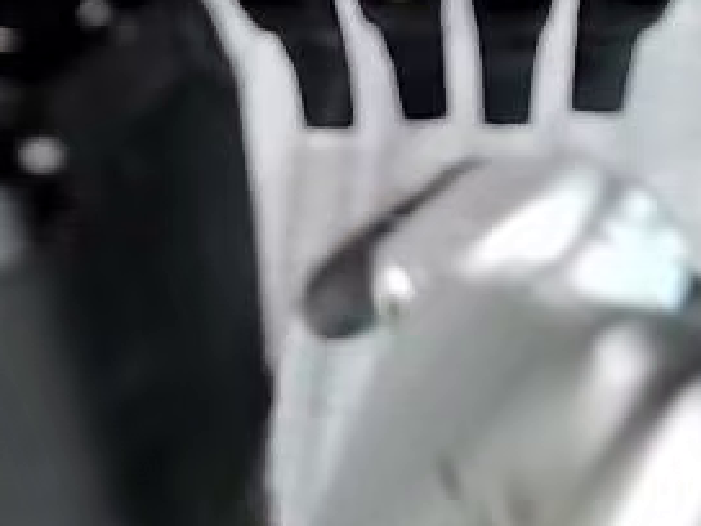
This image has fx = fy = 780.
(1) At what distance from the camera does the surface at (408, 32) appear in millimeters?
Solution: 126mm
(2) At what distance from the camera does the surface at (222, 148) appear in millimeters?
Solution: 74mm
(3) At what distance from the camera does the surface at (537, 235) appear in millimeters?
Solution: 140mm
